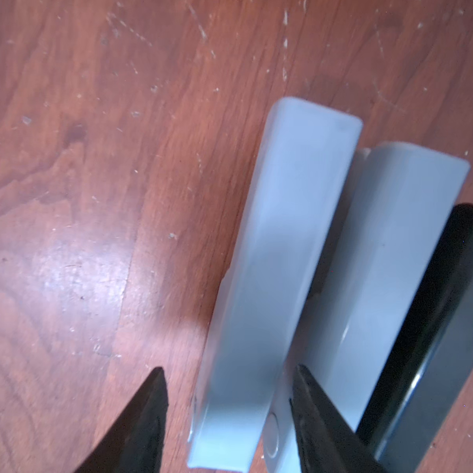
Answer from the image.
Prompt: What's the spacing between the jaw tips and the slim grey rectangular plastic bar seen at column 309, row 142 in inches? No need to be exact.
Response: 3 inches

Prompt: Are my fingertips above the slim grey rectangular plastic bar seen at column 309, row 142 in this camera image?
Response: no

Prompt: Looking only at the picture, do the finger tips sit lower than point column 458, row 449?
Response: no

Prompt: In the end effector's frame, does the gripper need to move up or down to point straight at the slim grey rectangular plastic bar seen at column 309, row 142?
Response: up

